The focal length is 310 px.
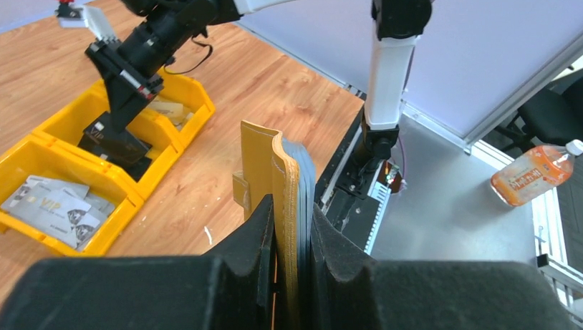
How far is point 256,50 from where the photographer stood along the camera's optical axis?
0.838 m

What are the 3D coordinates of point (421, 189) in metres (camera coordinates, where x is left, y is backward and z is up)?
(-0.306, -0.723, -0.057)

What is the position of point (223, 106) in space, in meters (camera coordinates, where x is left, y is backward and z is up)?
(0.151, -0.691, 0.131)

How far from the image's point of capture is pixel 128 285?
3.3cm

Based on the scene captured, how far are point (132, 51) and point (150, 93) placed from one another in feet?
0.190

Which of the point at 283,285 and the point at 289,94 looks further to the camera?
the point at 289,94

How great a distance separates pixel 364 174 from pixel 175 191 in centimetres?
39.5

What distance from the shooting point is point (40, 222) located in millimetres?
433

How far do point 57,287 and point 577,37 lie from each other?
0.894m

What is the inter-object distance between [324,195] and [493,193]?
48.3 centimetres

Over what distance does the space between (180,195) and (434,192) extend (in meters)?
0.565

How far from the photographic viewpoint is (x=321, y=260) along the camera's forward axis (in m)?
0.077

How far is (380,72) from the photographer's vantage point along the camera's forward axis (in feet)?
1.542

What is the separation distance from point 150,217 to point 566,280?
876mm

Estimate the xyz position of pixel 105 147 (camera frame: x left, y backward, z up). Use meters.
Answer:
(0.296, -0.493, 0.028)

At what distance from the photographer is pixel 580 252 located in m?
1.935

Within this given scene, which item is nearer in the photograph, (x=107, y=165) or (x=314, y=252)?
(x=314, y=252)

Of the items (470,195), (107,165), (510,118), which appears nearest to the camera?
(107,165)

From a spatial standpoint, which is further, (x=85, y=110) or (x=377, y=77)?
(x=85, y=110)

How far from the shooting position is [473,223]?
2.324 ft

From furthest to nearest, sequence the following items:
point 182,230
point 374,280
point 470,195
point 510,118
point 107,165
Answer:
point 510,118 → point 470,195 → point 182,230 → point 107,165 → point 374,280

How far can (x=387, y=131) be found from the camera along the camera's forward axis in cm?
57.2

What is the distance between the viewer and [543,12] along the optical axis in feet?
2.043
